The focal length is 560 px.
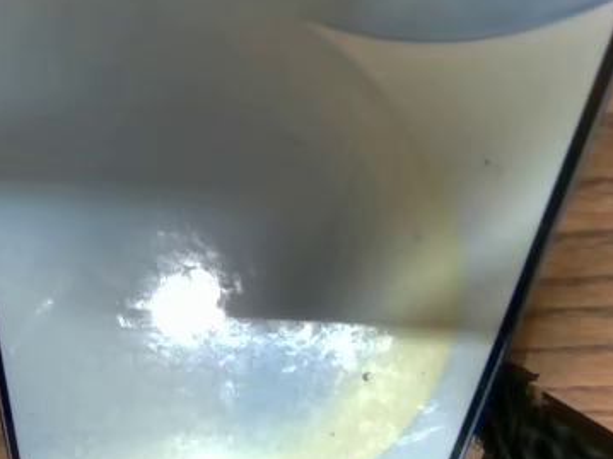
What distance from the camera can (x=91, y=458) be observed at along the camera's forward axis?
9.5cm

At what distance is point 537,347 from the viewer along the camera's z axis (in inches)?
3.85

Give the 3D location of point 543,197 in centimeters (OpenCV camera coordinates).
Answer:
(3.2, -0.5, 8.2)

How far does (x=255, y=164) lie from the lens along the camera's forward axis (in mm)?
72

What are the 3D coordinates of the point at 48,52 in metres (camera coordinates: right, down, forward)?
(-0.031, -0.021, 0.062)

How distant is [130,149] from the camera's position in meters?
0.069

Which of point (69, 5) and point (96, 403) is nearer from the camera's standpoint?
point (69, 5)

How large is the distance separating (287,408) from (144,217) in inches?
1.63

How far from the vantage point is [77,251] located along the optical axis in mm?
76

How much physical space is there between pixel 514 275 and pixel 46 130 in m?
0.070

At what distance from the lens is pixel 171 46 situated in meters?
0.064

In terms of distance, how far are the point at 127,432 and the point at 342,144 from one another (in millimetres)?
61

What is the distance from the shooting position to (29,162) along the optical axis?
2.70 inches

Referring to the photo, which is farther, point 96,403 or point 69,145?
point 96,403

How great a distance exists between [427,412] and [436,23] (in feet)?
0.209

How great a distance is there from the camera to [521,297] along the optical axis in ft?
0.297

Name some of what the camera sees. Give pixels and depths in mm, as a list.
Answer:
- phone [262, 164]: 72 mm
